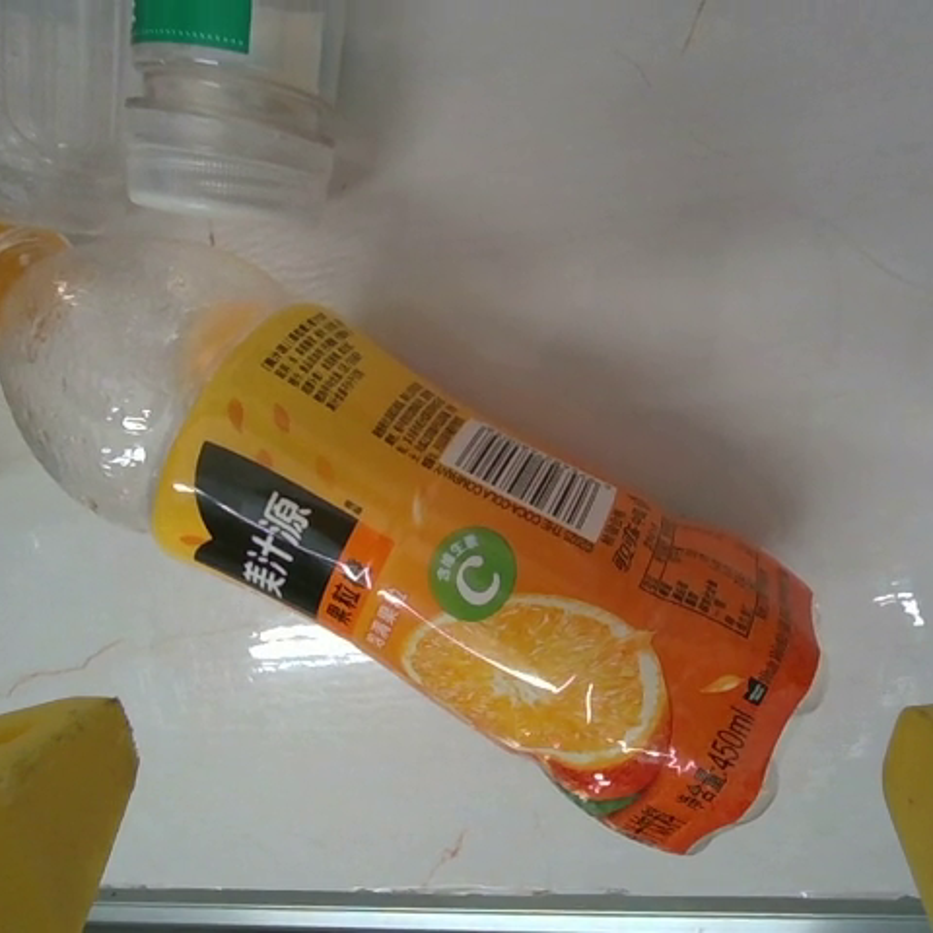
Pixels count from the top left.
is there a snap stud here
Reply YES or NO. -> NO
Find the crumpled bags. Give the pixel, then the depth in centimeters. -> I can't tell, because I don't see any crumpled bags.
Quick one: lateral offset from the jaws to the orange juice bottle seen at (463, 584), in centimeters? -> 0.8 cm left
